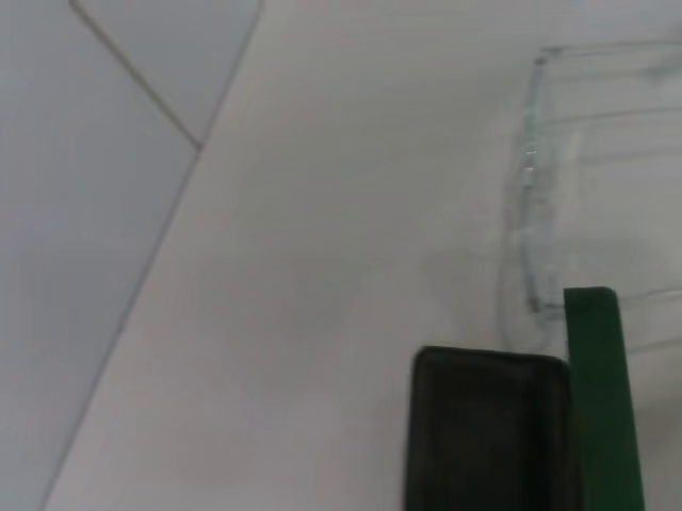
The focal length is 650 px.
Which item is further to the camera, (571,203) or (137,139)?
(137,139)

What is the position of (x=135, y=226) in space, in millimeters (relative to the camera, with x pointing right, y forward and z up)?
(-123, 406, 20)

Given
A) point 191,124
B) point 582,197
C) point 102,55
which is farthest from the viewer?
point 191,124

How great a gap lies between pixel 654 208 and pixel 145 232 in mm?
290

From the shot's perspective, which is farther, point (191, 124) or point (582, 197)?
point (191, 124)

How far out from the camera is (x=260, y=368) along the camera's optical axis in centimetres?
34.7

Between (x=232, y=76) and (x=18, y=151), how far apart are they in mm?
195

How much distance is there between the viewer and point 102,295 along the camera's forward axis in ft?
1.26

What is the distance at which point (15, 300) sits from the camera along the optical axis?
336mm

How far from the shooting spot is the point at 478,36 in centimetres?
41.2

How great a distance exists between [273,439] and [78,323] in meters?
0.14

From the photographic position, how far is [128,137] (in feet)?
1.30

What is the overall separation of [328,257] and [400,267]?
4.6 centimetres

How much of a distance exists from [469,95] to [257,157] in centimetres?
14.5

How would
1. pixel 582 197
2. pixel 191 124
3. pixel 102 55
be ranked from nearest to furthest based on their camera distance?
pixel 582 197
pixel 102 55
pixel 191 124

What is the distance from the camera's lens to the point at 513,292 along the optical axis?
30.9 cm

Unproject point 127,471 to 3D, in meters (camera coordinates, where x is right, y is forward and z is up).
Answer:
(-0.110, 0.349, -0.114)

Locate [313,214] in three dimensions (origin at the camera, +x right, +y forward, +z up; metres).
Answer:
(-0.012, 0.392, 0.027)

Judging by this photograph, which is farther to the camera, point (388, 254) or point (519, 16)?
point (519, 16)

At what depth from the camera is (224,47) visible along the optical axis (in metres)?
0.48

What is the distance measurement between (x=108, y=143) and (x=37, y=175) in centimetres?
5.2

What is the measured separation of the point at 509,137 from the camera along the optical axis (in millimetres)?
359

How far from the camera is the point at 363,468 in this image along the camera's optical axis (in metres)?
0.29
